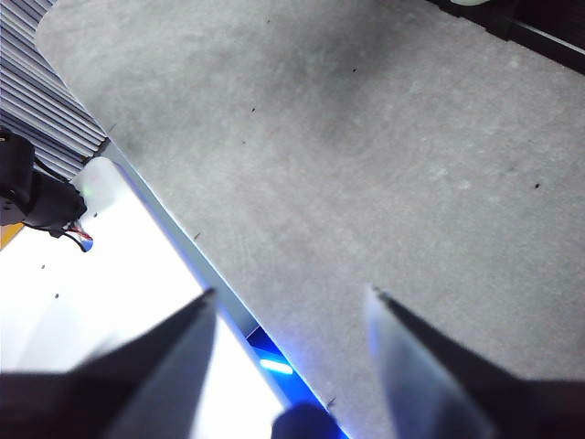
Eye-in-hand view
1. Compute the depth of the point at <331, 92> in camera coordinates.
Around 44.3 centimetres.
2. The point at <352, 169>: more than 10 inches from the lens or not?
Yes
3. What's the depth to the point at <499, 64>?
Roughly 38.6 centimetres from the viewpoint.
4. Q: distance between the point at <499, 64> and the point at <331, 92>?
About 16.3 centimetres.
